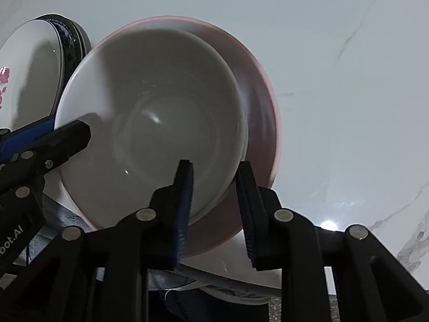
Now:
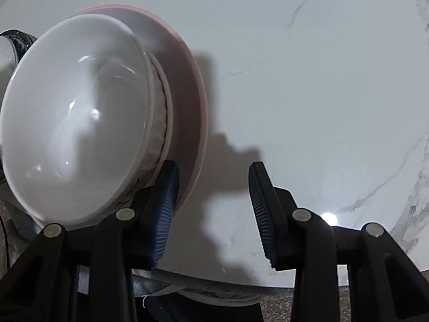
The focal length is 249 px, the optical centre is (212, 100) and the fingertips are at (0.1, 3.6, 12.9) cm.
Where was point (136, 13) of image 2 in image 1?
[206, 28]
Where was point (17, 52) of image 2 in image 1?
[61, 39]
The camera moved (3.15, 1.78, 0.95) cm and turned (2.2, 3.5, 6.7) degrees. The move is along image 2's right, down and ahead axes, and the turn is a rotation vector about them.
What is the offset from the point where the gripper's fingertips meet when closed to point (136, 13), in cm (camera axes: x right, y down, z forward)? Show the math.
In image 1: (206, 28)
Lens distortion: too large to triangulate
Depth ~ 13.9 cm
Right of the camera ~ -4.6 cm
Down from the camera ~ -5.2 cm
Offset = (right, down, depth) - fingertips = (-4.6, -5.2, 13.9) - (0.1, 3.6, 12.9) = (-4.7, -8.8, 1.0) cm
Would the fingertips close on that exact spot? no
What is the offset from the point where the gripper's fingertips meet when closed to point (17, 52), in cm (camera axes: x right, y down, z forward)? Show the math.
In image 1: (61, 39)
Lens distortion: too large to triangulate
Depth ~ 20.3 cm
Right of the camera ~ -21.0 cm
Down from the camera ~ -5.2 cm
Offset = (right, down, depth) - fingertips = (-21.0, -5.2, 20.3) - (0.1, 3.6, 12.9) = (-21.1, -8.8, 7.4) cm
Would the fingertips close on that exact spot? no
